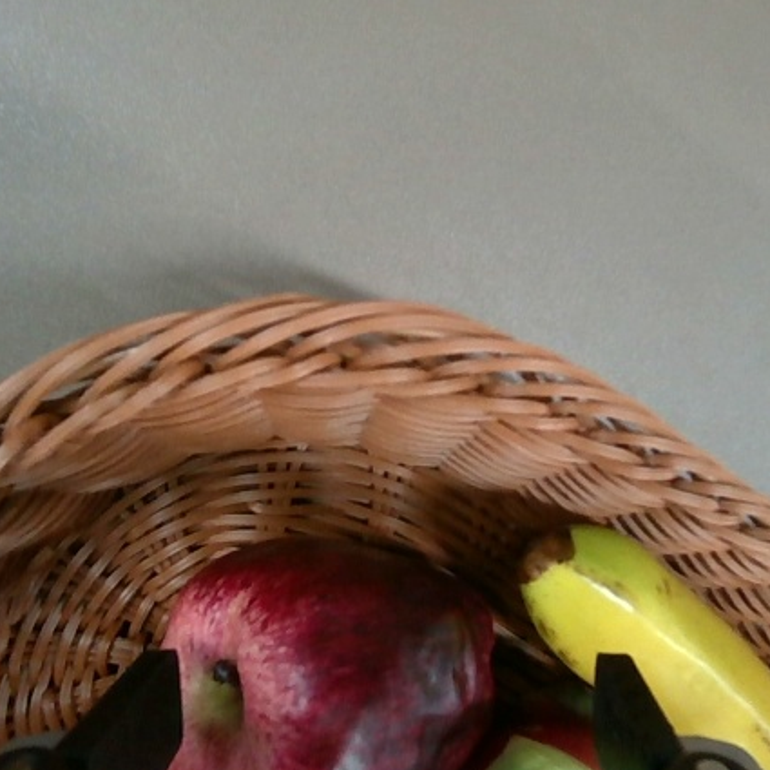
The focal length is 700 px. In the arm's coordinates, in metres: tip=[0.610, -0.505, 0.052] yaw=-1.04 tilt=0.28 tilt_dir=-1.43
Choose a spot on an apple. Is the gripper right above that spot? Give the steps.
Apple: at (332, 693)
Where the gripper would land: (387, 693)
Error right in the picture ≈ -0.015 m
Error up in the picture ≈ 0.014 m
Picture right, in the arm's axes = (cos(yaw), sin(yaw)) = (cos(-1.04), sin(-1.04)) = (0.506, -0.862)
Picture up, in the arm's axes = (-sin(yaw), cos(yaw)) = (0.862, 0.506)
Move = error right × picture right + error up × picture up = -0.015 × (0.506, -0.862) + 0.014 × (0.862, 0.506) = (0.004, 0.020) m
Goal = tip + move = (0.610, -0.505) + (0.004, 0.020) = (0.614, -0.485) m
Distance to move = √(0.004² + 0.020²) = 0.02040 m
Lined up (within 0.02 m)? 0.02040 ≥ 0.02, so no
